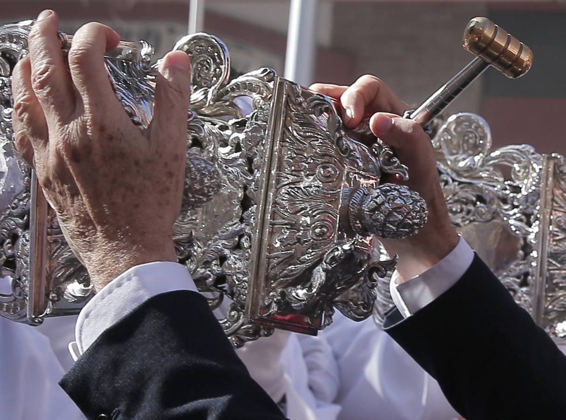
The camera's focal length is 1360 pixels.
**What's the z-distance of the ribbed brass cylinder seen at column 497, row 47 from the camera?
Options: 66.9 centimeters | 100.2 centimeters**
100.2 centimeters

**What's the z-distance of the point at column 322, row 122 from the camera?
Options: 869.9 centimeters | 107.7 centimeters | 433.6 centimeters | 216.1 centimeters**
107.7 centimeters

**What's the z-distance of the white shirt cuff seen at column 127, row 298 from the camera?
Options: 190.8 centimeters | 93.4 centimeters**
93.4 centimeters

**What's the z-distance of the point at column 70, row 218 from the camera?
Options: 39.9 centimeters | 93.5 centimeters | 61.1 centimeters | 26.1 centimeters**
93.5 centimeters

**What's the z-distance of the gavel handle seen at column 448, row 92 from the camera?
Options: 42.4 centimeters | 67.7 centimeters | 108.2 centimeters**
108.2 centimeters

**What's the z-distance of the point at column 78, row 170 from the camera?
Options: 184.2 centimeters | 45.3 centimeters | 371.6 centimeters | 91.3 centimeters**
91.3 centimeters

